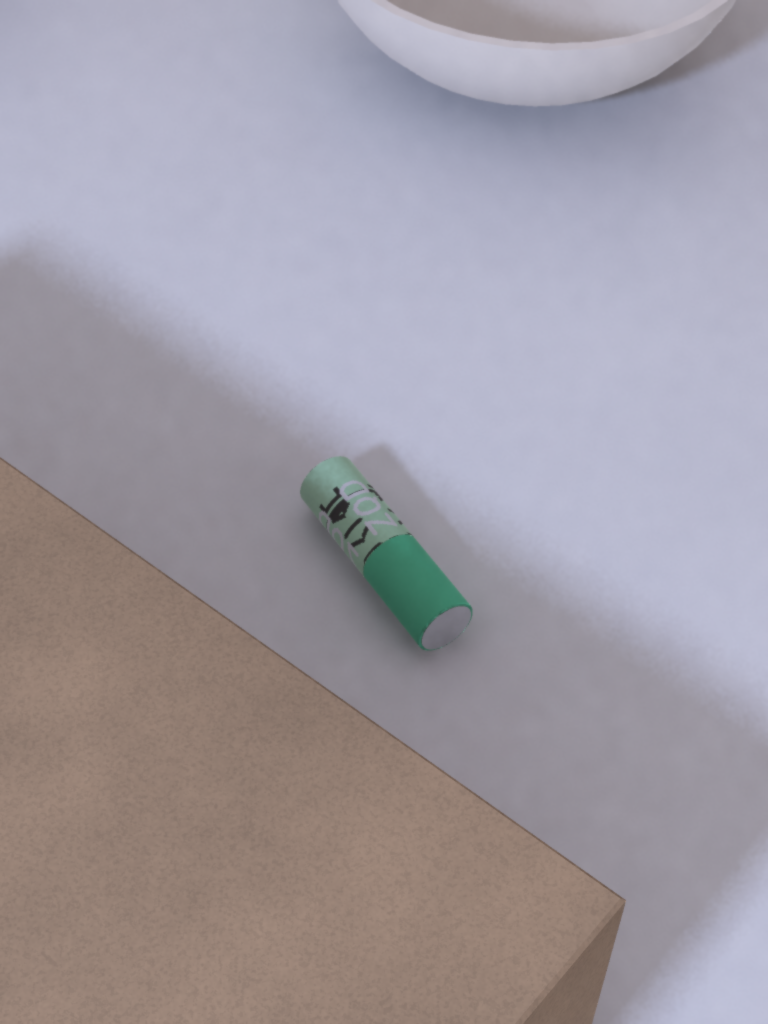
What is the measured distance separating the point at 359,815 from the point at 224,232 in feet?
0.74

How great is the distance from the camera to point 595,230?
51.3cm

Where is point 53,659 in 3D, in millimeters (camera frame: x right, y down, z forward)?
(-59, 26, 341)

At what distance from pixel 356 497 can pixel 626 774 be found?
0.09m

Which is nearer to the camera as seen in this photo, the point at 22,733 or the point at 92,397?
the point at 22,733

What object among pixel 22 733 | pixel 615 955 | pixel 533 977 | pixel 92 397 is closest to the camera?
pixel 533 977

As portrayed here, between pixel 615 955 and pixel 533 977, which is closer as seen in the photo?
pixel 533 977

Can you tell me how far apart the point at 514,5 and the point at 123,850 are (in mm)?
338

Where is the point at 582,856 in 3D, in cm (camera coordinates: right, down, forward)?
(4.0, 7.0, 39.0)

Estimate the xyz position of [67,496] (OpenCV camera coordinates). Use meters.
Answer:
(-0.073, -0.004, 0.446)

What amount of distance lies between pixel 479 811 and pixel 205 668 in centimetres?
5.5

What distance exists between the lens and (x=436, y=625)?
414 millimetres

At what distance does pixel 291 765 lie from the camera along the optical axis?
32.8cm

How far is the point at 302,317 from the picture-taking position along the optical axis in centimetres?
48.8

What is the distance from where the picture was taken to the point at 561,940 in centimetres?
30.9

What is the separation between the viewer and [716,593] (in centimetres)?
43.5

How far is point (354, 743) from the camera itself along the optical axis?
33.2 cm

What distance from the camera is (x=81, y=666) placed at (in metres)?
0.34

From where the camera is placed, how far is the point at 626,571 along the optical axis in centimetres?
43.8

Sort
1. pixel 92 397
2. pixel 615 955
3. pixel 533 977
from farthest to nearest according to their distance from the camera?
pixel 92 397, pixel 615 955, pixel 533 977

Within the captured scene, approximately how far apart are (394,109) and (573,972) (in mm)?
300
